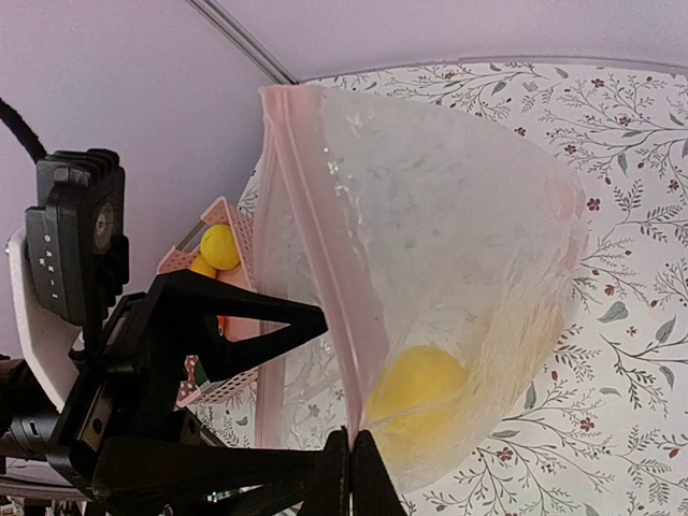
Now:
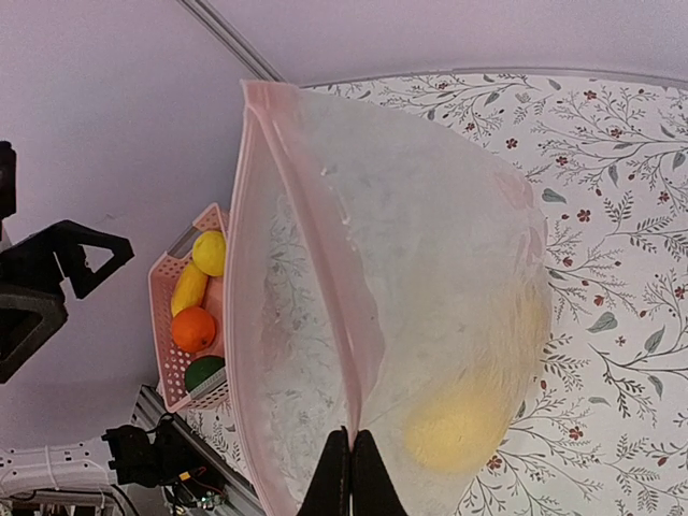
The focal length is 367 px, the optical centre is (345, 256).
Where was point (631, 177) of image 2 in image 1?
[640, 166]
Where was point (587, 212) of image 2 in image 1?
[597, 201]
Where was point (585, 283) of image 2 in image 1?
[595, 272]
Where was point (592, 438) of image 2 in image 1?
[603, 429]
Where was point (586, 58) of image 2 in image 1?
[593, 46]
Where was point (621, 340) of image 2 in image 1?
[632, 330]
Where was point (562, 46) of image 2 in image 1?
[569, 34]
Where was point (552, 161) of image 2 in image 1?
[560, 150]
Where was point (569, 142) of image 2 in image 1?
[577, 130]
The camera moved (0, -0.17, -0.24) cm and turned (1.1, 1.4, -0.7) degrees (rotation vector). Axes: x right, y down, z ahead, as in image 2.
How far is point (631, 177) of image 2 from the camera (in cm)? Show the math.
In image 1: (640, 166)
Lens distortion: too large to triangulate
Depth by eye ≈ 33.6 cm
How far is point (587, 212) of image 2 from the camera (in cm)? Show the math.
In image 1: (597, 201)
Lens distortion: too large to triangulate
Depth by eye ≈ 35.6 cm
